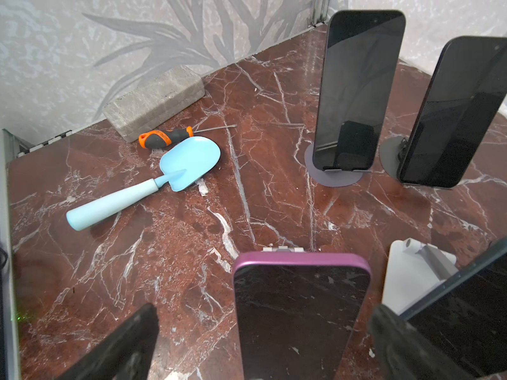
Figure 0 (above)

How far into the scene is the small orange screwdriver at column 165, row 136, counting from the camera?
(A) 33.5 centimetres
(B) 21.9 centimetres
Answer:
A
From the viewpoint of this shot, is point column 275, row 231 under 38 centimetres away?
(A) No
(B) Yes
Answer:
B
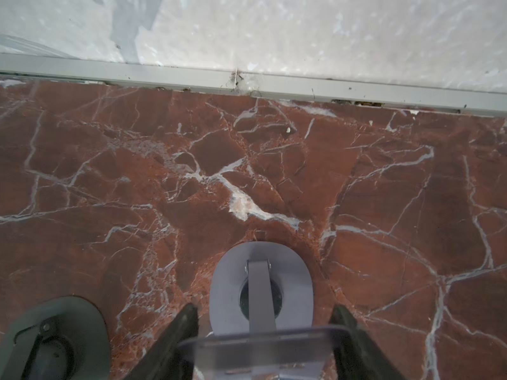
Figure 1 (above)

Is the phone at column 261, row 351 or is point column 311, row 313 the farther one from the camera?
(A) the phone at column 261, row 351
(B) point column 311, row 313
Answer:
B
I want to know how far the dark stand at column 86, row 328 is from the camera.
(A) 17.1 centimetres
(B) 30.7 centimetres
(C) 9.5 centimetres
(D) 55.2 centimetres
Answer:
A
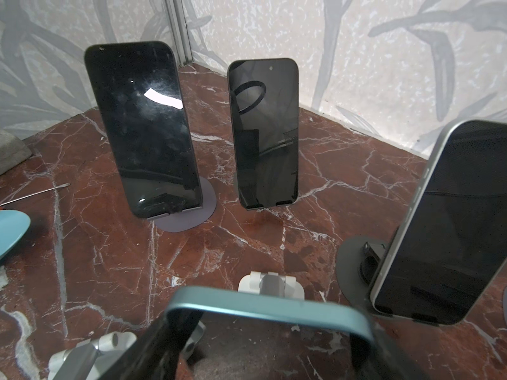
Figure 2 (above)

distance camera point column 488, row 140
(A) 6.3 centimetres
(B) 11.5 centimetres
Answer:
B
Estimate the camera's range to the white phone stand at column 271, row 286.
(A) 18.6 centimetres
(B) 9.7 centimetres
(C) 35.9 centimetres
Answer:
A
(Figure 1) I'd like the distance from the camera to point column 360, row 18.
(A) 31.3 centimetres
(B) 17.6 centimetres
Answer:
B
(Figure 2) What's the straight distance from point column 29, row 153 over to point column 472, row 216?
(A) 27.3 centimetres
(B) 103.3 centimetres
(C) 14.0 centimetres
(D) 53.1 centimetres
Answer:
D
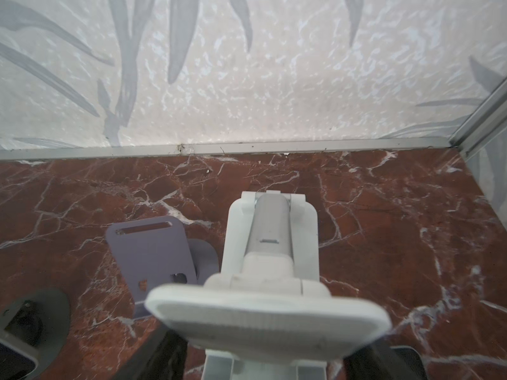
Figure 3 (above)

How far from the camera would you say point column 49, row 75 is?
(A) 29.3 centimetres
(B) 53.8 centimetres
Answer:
A
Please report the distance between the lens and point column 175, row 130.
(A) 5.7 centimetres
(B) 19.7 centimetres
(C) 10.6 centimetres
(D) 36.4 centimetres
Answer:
D
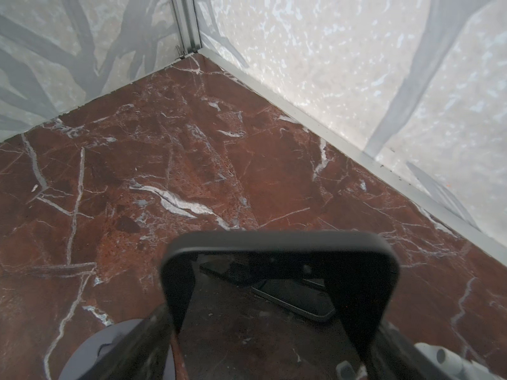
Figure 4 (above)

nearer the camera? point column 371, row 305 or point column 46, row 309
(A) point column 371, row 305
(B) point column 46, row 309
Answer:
A
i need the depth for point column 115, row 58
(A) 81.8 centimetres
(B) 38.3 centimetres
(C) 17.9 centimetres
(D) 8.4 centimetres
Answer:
B
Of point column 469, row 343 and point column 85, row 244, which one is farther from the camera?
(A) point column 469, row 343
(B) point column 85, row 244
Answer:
B
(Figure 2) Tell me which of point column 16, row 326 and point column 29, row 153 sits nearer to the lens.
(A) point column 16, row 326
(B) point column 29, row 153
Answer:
A
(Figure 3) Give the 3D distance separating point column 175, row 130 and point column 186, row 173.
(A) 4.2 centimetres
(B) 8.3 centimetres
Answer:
B
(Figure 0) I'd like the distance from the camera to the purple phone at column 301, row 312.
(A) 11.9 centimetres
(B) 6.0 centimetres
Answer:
A
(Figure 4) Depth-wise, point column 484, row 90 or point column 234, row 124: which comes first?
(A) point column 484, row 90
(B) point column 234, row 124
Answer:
A
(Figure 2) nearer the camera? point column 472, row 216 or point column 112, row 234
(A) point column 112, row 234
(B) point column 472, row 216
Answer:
B
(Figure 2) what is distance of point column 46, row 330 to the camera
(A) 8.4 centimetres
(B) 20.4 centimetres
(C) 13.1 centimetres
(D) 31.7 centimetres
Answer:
B
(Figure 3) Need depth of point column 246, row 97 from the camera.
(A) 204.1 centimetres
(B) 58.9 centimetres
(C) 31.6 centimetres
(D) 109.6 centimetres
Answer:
C
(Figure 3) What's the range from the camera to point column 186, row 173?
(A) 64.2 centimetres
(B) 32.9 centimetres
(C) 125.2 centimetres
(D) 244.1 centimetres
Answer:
B
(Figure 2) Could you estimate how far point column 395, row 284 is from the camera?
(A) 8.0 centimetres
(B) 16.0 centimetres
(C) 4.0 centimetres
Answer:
B
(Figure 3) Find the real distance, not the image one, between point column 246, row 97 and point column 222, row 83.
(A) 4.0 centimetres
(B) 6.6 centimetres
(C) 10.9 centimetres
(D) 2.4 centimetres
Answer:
A
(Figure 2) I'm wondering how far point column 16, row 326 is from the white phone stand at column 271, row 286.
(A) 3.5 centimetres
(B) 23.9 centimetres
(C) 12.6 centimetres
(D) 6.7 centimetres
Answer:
B
